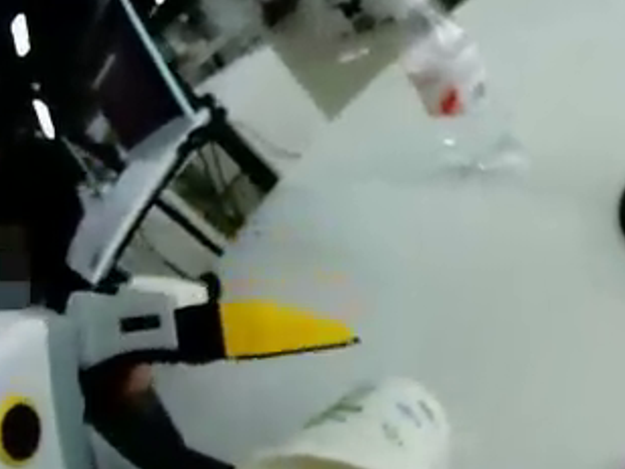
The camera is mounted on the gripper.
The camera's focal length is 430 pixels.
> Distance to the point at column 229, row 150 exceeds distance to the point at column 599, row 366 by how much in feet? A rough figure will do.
2 feet
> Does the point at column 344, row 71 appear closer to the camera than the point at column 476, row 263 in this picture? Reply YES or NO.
NO
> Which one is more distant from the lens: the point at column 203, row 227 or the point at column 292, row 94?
the point at column 292, row 94
